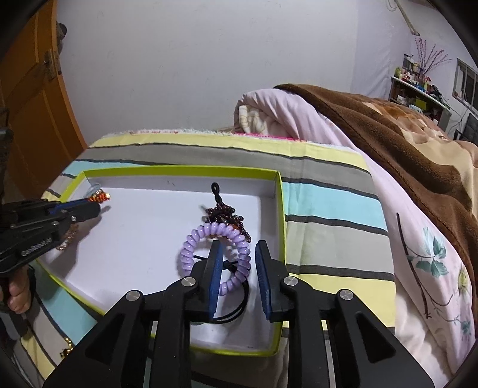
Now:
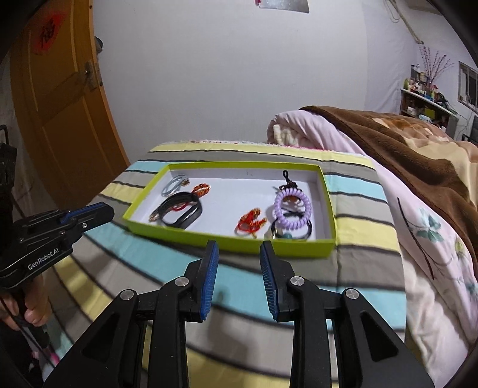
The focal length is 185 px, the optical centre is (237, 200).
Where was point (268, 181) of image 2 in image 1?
[198, 194]
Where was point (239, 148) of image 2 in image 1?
[177, 139]
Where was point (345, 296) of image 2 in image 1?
on the gripper
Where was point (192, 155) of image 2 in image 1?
[122, 152]
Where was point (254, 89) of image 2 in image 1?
[227, 68]
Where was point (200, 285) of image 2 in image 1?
on the gripper
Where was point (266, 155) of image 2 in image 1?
[208, 149]
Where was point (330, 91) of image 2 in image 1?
[313, 72]
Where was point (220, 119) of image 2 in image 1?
[188, 101]
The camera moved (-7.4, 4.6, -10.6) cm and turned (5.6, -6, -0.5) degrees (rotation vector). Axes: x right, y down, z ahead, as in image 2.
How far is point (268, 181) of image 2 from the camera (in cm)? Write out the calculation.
Match in image 1: (198, 194)
Lens distortion: small
With the camera's turn undone = (198, 194) rotated by (-5.6, 6, 0.5) degrees = (218, 212)
Shift in x = 218 - 268 = -50 px
Pixels from centre = 218 - 237 = -19 px
Depth = (focal length × move right - pixels from centre × move ahead) / shift = (185 × (-7.4) - (-19) × (-10.6)) / (-50) = (-1369 - 201.4) / (-50) = -1570.4 / (-50) = 31.4 cm
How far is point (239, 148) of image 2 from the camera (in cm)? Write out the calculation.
Match in image 1: (177, 139)
Lens distortion: too large to triangulate
Estimated depth ≈ 41.5 cm
